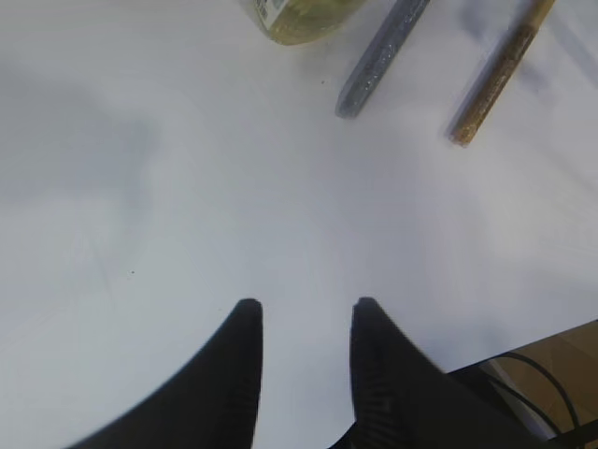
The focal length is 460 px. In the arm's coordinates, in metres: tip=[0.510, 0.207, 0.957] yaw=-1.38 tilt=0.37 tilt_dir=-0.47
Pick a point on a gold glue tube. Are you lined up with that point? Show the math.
Gold glue tube: at (501, 66)
Spot straight below the gripper: (238, 235)
Error right in the picture ≈ 0.191 m
Error up in the picture ≈ 0.119 m
Picture right, in the arm's axes = (cos(yaw), sin(yaw)) = (cos(-1.38), sin(-1.38)) = (0.190, -0.982)
Picture up, in the arm's axes = (-sin(yaw), cos(yaw)) = (0.982, 0.190)
Move = error right × picture right + error up × picture up = 0.191 × (0.190, -0.982) + 0.119 × (0.982, 0.190) = (0.153, -0.165) m
Goal = tip + move = (0.510, 0.207) + (0.153, -0.165) = (0.663, 0.042) m
Distance to move = √(0.153² + (-0.165)²) = 0.225 m
Lined up (within 0.02 m)? 0.225 ≥ 0.02, so no
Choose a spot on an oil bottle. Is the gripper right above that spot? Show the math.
Oil bottle: at (300, 17)
Spot straight below the gripper: (238, 235)
Error right in the picture ≈ 0.031 m
Error up in the picture ≈ 0.127 m
Picture right, in the arm's axes = (cos(yaw), sin(yaw)) = (cos(-1.38), sin(-1.38)) = (0.190, -0.982)
Picture up, in the arm's axes = (-sin(yaw), cos(yaw)) = (0.982, 0.190)
Move = error right × picture right + error up × picture up = 0.031 × (0.190, -0.982) + 0.127 × (0.982, 0.190) = (0.131, -0.006) m
Goal = tip + move = (0.510, 0.207) + (0.131, -0.006) = (0.641, 0.201) m
Distance to move = √(0.131² + (-0.006)²) = 0.131 m
Lined up (within 0.02 m)? 0.131 ≥ 0.02, so no
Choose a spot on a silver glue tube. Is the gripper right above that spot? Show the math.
Silver glue tube: at (381, 56)
Spot straight below the gripper: (238, 235)
Error right in the picture ≈ 0.096 m
Error up in the picture ≈ 0.120 m
Picture right, in the arm's axes = (cos(yaw), sin(yaw)) = (cos(-1.38), sin(-1.38)) = (0.190, -0.982)
Picture up, in the arm's axes = (-sin(yaw), cos(yaw)) = (0.982, 0.190)
Move = error right × picture right + error up × picture up = 0.096 × (0.190, -0.982) + 0.120 × (0.982, 0.190) = (0.136, -0.071) m
Goal = tip + move = (0.510, 0.207) + (0.136, -0.071) = (0.646, 0.136) m
Distance to move = √(0.136² + (-0.071)²) = 0.153 m
Lined up (within 0.02 m)? 0.153 ≥ 0.02, so no
